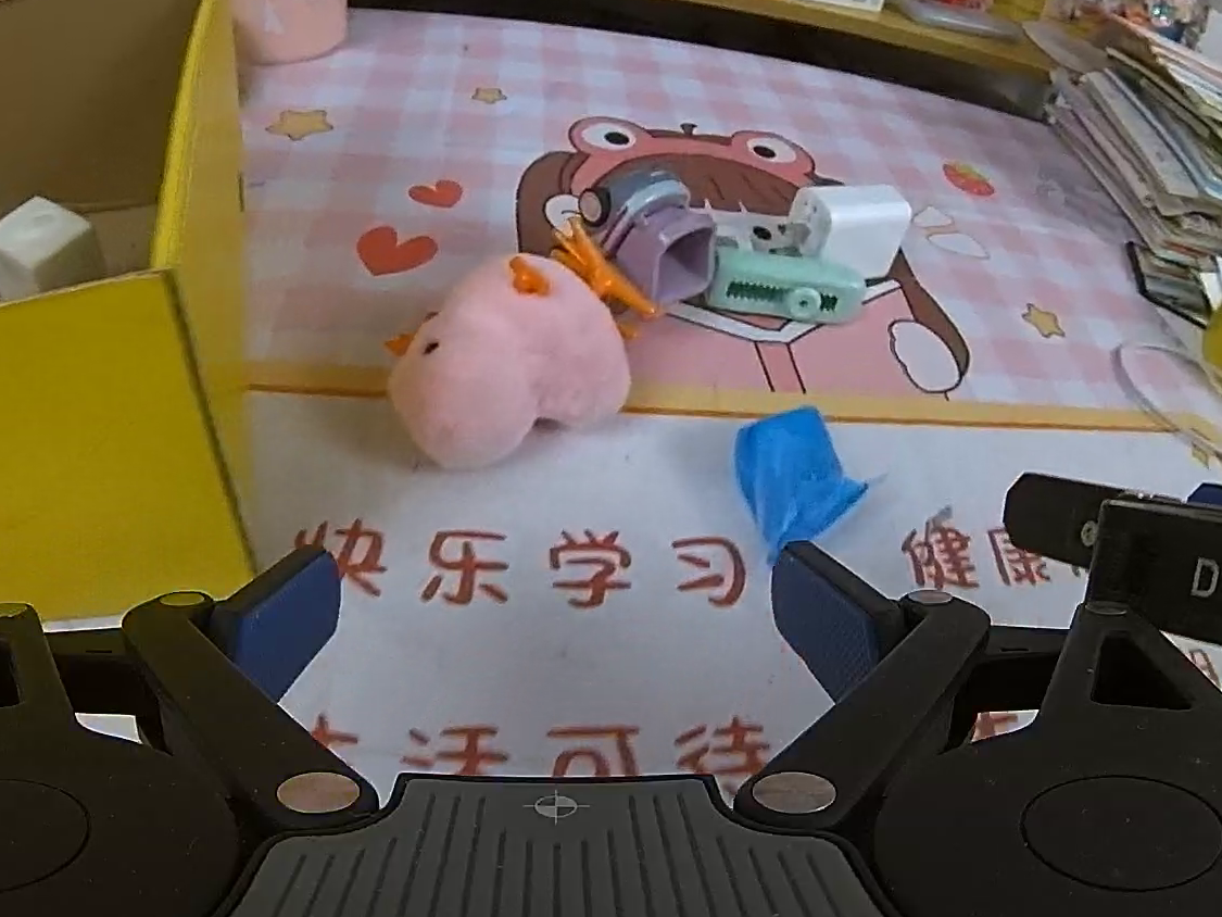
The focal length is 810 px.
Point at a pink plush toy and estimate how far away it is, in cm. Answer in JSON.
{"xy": [521, 342], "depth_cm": 23.8}
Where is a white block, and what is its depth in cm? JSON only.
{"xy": [39, 250], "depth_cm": 22.7}
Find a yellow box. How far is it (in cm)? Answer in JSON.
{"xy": [51, 451], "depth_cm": 14.8}
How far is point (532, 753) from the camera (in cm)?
19.1
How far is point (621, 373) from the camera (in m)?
0.26
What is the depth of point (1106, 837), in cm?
4.6
